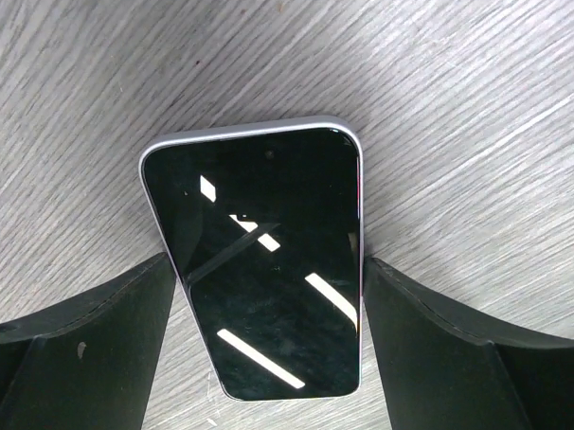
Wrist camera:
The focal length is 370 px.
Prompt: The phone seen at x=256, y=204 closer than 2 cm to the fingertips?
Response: nope

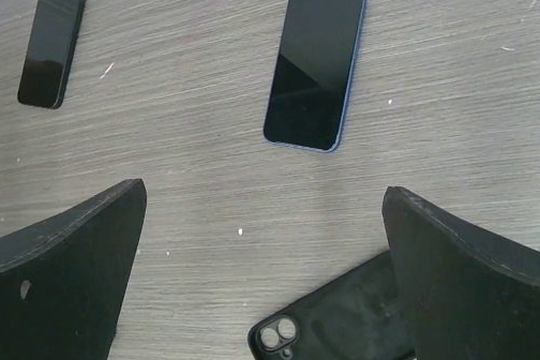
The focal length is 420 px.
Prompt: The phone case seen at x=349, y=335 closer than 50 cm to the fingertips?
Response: yep

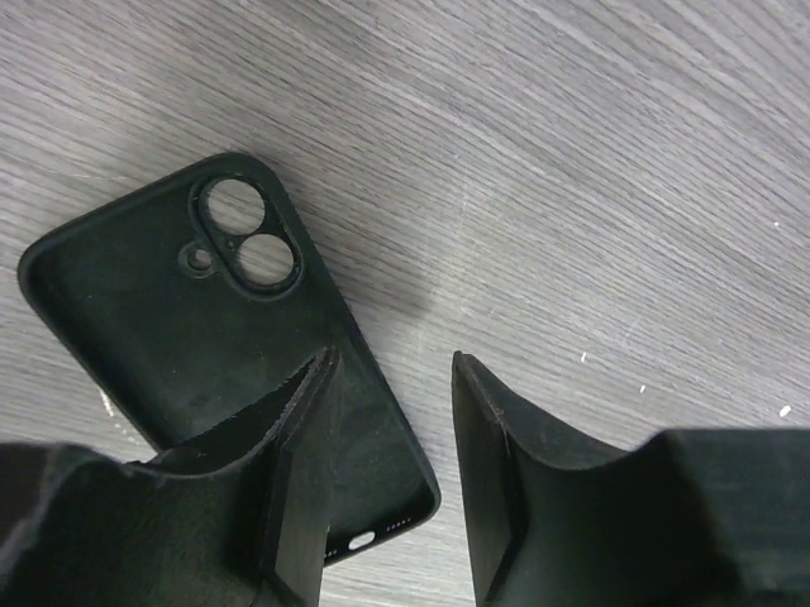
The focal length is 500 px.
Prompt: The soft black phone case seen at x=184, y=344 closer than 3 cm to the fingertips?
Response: nope

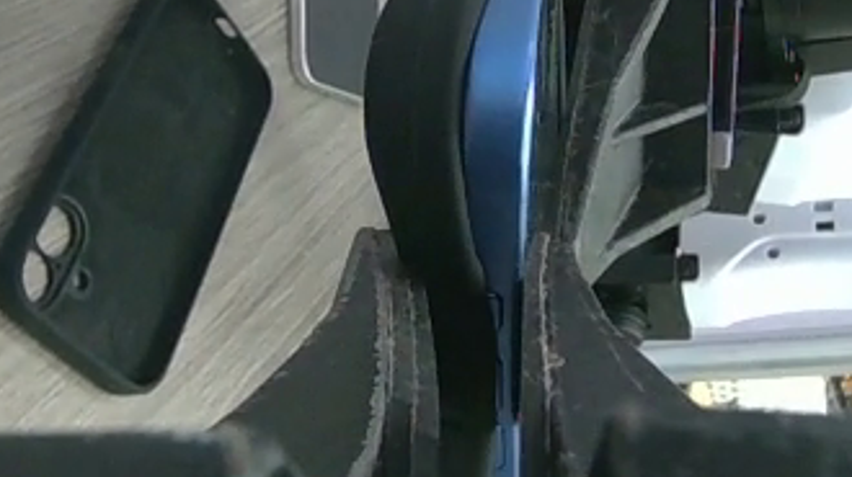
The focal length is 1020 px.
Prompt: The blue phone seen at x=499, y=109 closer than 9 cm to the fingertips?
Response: yep

